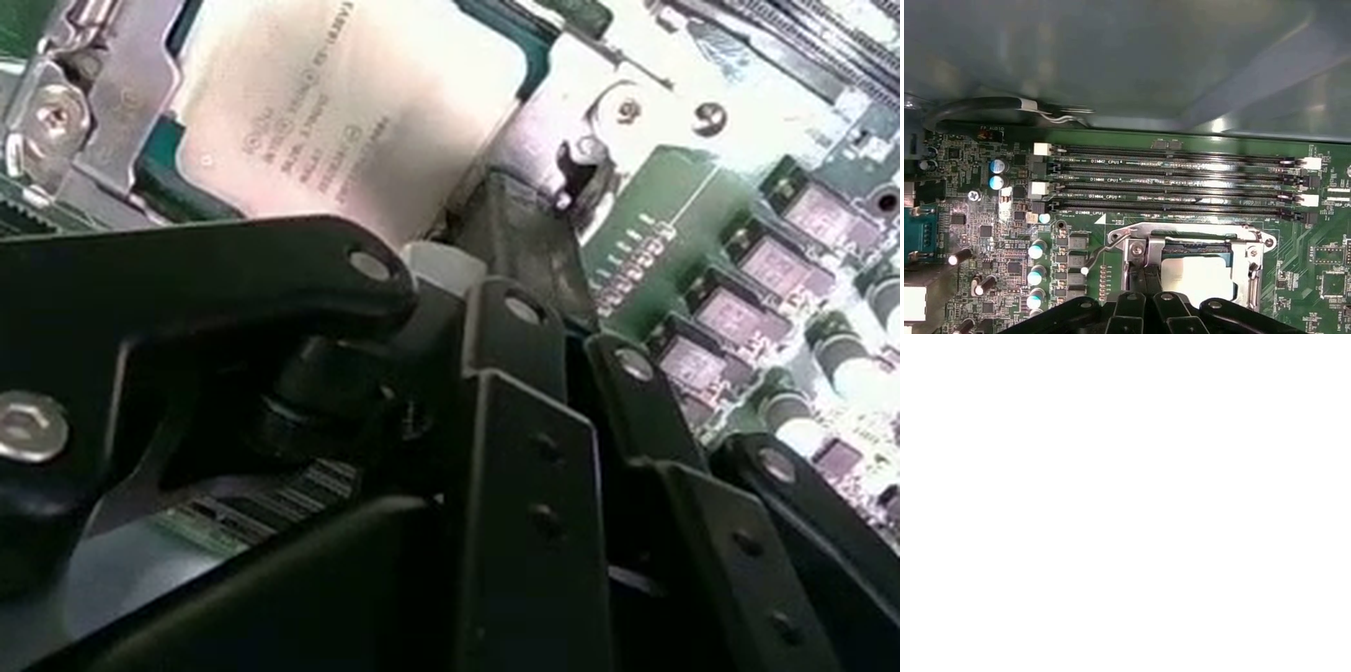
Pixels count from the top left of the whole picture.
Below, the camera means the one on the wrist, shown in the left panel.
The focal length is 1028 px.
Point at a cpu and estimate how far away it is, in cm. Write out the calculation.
Pixel: (351, 78)
Edges: (201, 20), (460, 176)
Size in pixels = sqrt((460 - 201)**2 + (176 - 20)**2) = 302 px
True size ~ 4.2 cm
Depth = focal length * true size / size in pixels = 1028 * 4.2 / 302 = 14.3 cm
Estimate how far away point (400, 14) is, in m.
0.139
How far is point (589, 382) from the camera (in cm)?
11.8
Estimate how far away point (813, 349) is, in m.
0.170
